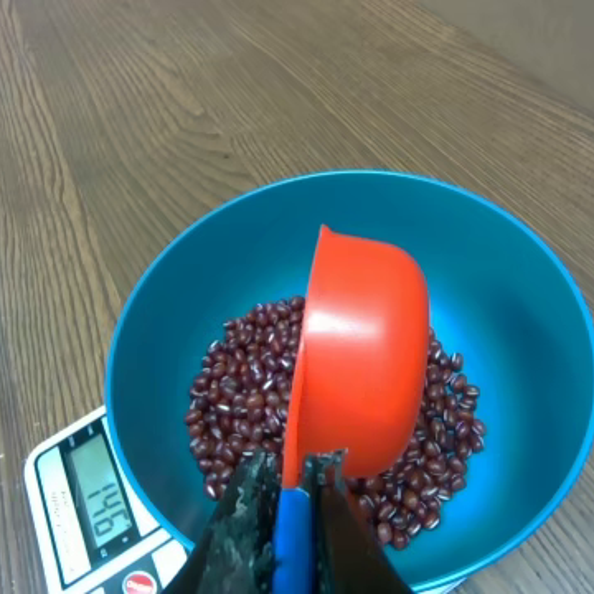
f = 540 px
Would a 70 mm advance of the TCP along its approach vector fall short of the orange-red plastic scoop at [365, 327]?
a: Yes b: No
b
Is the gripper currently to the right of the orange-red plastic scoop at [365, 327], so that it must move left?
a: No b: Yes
a
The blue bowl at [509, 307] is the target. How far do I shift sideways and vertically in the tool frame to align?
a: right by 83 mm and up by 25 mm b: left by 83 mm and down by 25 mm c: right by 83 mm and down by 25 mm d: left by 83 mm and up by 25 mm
c
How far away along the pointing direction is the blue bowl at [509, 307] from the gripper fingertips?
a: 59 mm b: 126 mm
b
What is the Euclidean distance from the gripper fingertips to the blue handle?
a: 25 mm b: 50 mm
a
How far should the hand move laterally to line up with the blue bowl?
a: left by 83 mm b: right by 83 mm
b
